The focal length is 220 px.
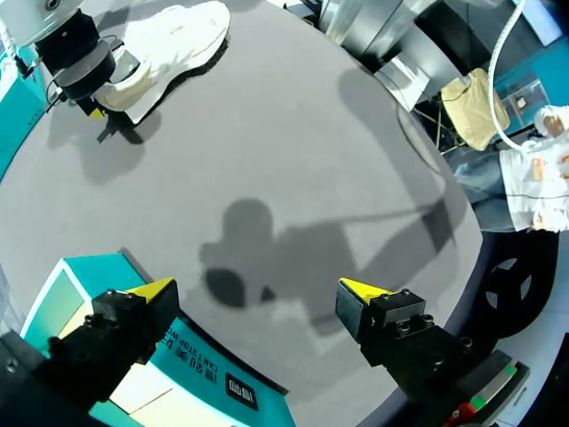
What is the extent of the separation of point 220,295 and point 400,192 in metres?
0.367

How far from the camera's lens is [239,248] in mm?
310

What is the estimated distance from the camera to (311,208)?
34.0 centimetres

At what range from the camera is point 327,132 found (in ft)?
1.188

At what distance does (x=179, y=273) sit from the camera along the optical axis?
0.937 ft

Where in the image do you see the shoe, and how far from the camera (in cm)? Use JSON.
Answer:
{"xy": [175, 43], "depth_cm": 23.6}

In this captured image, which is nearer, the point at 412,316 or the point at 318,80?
the point at 412,316

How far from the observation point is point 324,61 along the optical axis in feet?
1.258

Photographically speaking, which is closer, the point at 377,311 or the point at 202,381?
the point at 377,311

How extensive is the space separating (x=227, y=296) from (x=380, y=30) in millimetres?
900

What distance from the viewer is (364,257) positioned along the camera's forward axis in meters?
0.354

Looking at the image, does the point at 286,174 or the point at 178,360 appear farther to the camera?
the point at 286,174

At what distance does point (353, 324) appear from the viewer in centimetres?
9.4

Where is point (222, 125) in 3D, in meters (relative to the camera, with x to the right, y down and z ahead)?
(-0.098, -0.140, 0.322)

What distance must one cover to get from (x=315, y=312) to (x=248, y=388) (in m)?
0.160

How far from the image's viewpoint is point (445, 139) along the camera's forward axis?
134.6cm

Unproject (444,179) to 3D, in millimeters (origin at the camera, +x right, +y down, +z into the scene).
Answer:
(389, -76, 427)

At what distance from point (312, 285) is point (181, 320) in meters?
0.206
